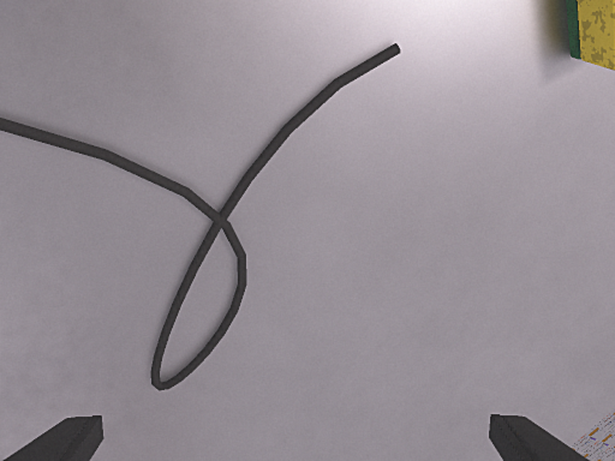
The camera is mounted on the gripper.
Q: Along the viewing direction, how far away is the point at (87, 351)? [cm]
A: around 24.3 centimetres
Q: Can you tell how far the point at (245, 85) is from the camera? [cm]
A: around 19.8 centimetres
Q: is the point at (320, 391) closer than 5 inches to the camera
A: nope
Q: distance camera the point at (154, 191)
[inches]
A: around 8.3 inches
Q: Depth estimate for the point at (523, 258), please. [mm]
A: around 306 millimetres
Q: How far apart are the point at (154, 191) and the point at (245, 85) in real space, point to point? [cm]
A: around 6.0 centimetres
